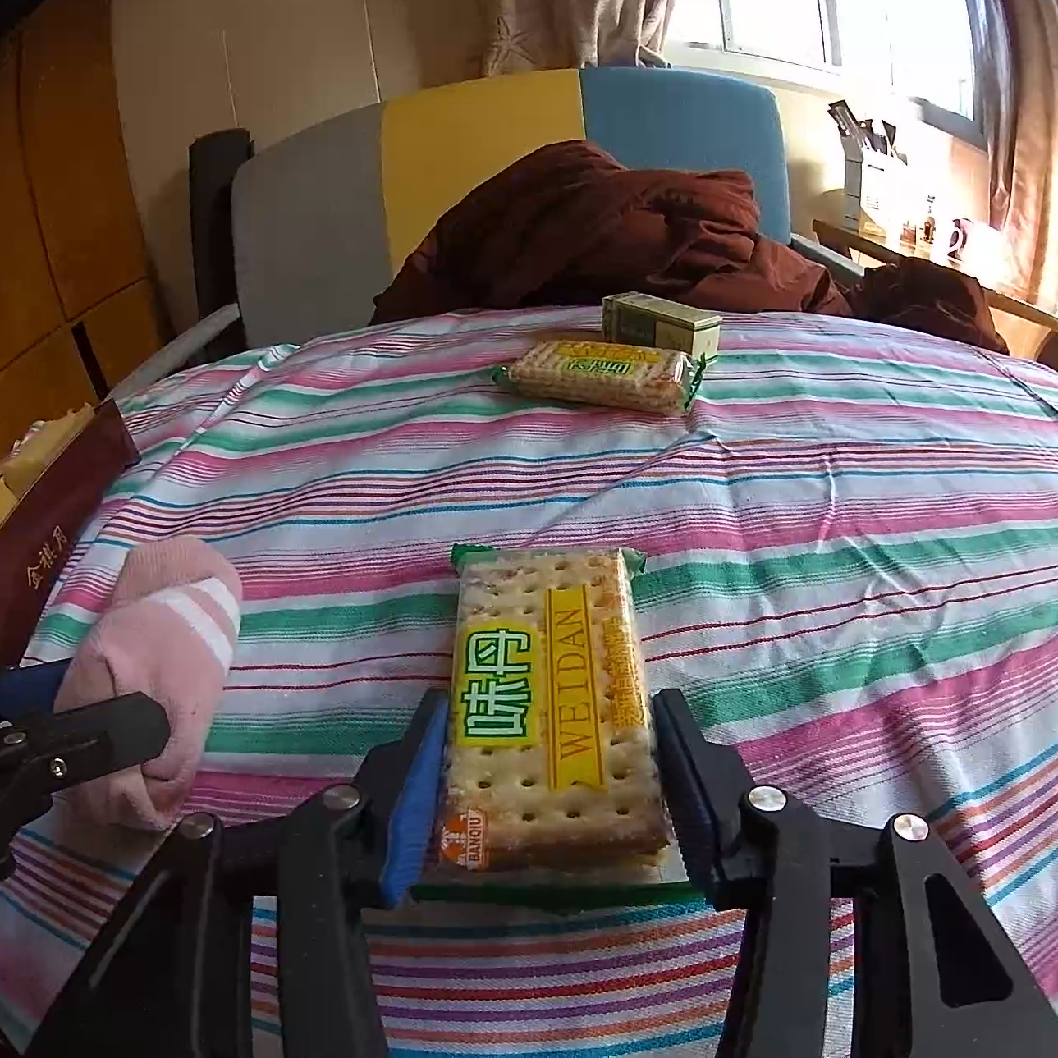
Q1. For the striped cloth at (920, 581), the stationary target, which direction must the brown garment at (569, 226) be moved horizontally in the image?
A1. right

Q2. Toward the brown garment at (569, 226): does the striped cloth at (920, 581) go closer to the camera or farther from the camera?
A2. farther

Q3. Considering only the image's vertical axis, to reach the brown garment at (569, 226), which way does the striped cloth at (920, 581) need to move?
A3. up

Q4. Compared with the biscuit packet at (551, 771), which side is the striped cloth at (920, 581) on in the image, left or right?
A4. right

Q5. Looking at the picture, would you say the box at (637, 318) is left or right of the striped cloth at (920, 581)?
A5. left

